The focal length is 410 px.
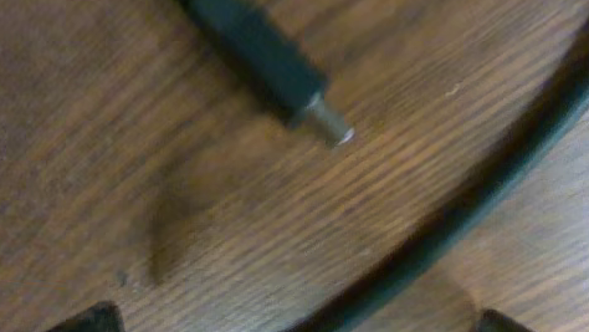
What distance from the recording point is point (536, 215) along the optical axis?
0.092 meters

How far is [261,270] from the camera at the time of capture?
0.346ft

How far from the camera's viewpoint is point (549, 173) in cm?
9.1

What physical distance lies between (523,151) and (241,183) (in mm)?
67

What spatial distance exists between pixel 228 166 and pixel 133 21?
0.140 ft

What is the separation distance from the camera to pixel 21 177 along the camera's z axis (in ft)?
0.374

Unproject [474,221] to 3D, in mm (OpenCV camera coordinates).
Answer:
(43, 13, 94)

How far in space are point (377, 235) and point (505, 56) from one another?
0.165ft

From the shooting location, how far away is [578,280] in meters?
0.092

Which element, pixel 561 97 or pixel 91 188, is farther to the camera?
pixel 91 188

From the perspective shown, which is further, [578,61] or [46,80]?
[46,80]

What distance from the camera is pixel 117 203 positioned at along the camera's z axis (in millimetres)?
110

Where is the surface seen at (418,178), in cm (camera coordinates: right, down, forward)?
(3.0, 0.3, 9.6)

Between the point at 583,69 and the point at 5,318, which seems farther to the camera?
the point at 5,318

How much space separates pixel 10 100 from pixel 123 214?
0.044 m

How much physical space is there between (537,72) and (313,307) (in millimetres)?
77

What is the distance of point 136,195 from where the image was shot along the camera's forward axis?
0.357 ft

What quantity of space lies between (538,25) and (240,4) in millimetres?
66

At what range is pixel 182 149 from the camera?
0.344 feet

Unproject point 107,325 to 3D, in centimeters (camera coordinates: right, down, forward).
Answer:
(-4.0, 3.4, 8.6)

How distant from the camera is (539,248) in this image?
0.093m
